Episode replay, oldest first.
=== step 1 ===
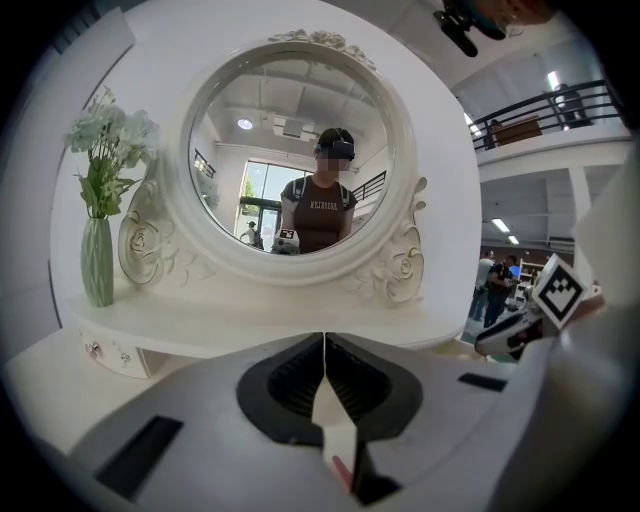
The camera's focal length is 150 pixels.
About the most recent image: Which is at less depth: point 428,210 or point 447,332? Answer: point 447,332
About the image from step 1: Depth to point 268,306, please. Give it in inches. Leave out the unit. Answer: 10
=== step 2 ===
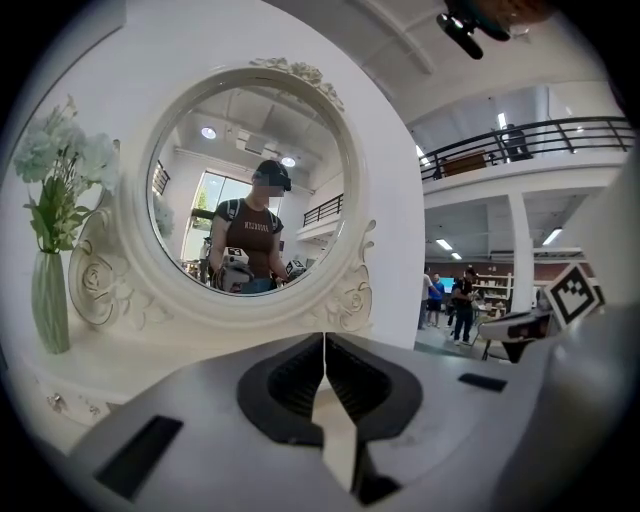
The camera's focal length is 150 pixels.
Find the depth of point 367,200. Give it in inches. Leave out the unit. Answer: 15
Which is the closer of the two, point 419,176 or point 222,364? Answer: point 222,364
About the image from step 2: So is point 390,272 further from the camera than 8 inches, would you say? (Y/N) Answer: Y
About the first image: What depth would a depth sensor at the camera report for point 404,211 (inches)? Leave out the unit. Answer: 11
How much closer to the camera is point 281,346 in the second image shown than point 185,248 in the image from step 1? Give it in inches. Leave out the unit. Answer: 5
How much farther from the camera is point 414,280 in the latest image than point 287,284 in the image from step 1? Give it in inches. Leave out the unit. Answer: 16
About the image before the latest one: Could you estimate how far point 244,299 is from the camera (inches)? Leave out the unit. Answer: 9
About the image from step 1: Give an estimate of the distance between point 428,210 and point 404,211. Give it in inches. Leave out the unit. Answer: 4
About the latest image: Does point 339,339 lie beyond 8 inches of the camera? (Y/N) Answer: N
